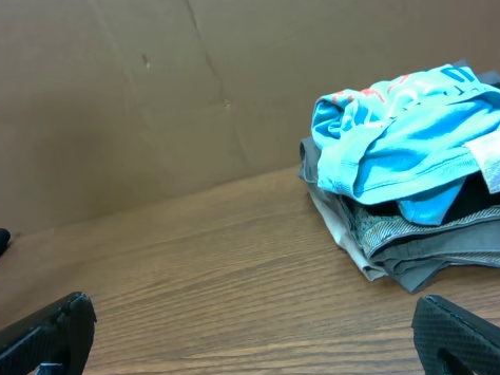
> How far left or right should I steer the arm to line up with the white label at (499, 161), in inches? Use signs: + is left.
-7.4
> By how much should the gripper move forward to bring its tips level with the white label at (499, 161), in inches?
6.9
